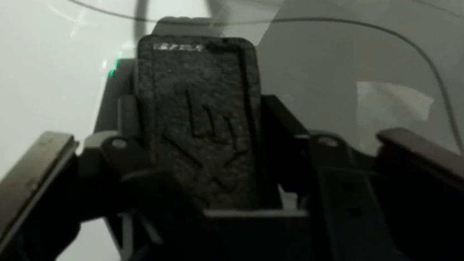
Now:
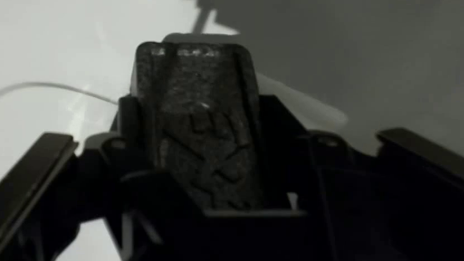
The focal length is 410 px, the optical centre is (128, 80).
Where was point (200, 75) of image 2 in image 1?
moved
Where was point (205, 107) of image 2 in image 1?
moved
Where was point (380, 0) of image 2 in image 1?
out of view
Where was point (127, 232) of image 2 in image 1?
on the gripper
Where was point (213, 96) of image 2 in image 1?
moved
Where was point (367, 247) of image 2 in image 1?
on the gripper
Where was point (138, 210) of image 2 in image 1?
on the gripper
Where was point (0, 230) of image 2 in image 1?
on the gripper
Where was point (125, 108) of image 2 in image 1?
on the gripper
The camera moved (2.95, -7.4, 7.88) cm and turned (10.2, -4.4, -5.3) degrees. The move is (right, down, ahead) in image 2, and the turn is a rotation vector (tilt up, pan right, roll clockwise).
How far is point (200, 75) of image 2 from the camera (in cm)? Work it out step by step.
Match in image 1: it moved, so can't triangulate
Estimated depth ≈ 16.1 cm
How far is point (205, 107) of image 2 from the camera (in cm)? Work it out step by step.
Match in image 1: it moved, so can't triangulate
Estimated depth ≈ 15.3 cm
